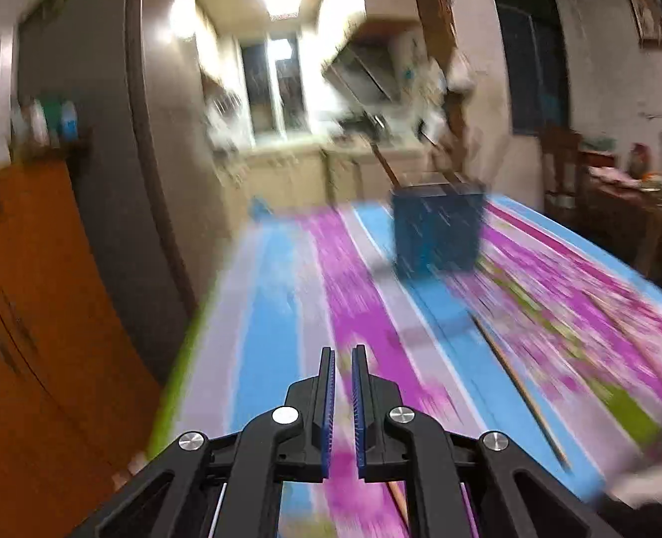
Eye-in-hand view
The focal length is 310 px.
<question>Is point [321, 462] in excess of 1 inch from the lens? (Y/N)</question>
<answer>Y.</answer>
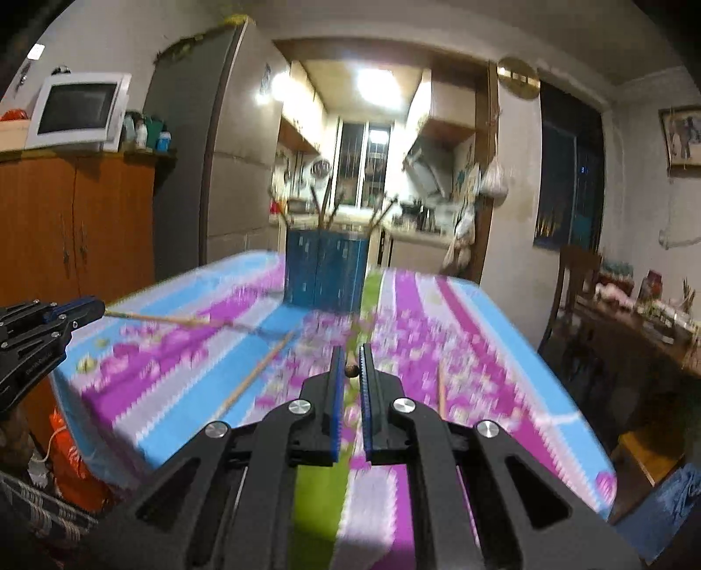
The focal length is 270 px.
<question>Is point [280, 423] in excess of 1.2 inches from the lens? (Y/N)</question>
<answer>Y.</answer>
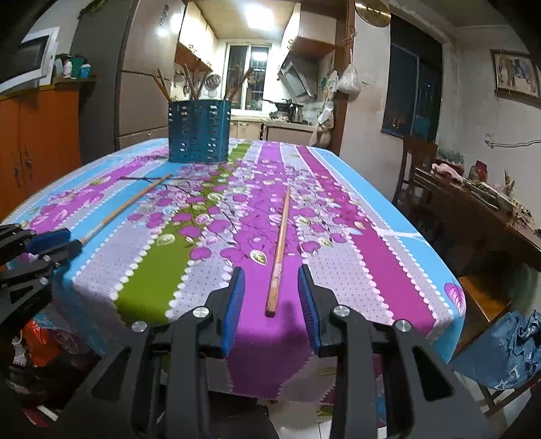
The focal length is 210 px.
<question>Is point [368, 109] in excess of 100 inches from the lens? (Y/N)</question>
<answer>N.</answer>
